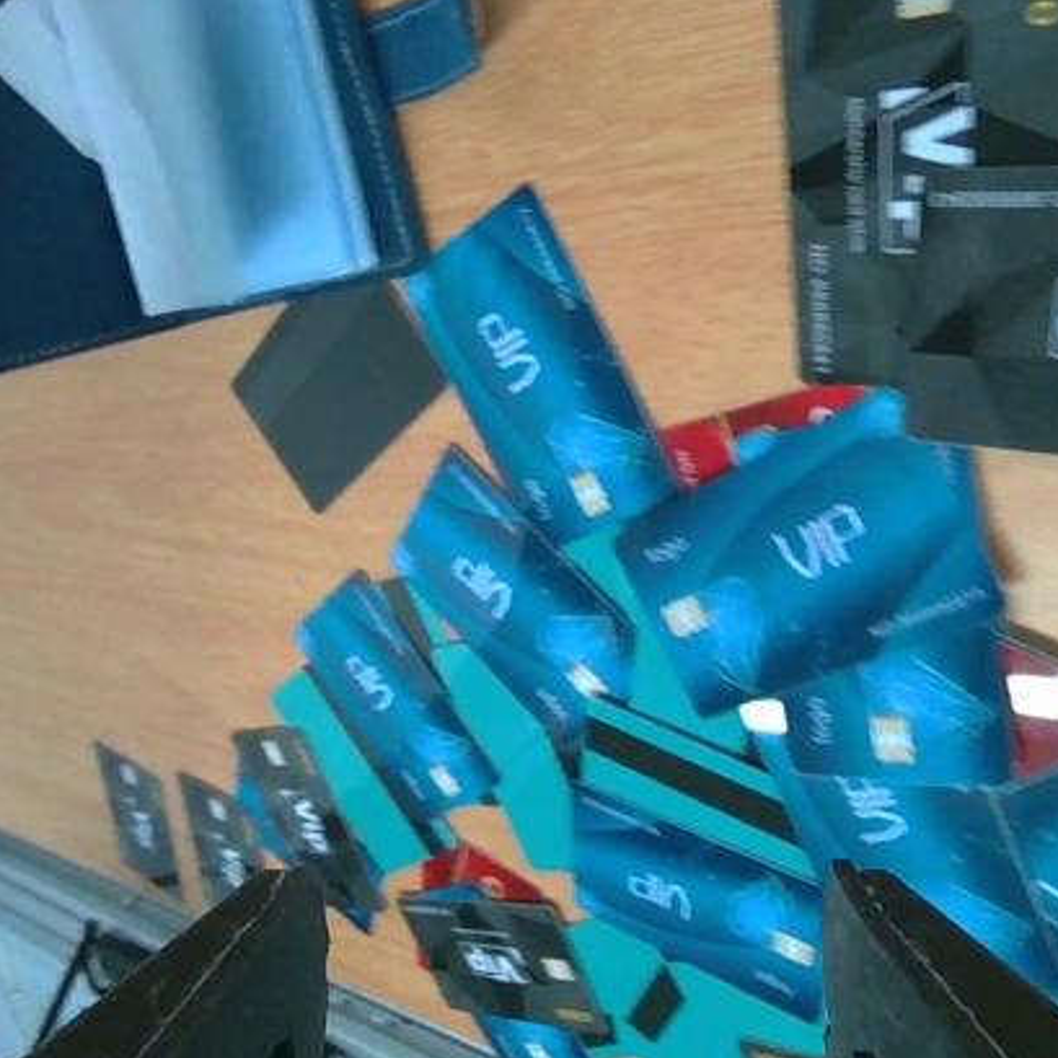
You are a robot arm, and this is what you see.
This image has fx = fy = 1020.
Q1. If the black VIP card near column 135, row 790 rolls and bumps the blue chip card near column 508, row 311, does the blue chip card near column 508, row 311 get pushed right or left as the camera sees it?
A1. right

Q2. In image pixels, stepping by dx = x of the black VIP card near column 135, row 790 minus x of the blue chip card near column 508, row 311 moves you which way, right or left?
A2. left

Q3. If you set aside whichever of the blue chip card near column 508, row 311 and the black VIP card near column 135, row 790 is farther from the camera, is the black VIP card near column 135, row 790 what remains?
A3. no

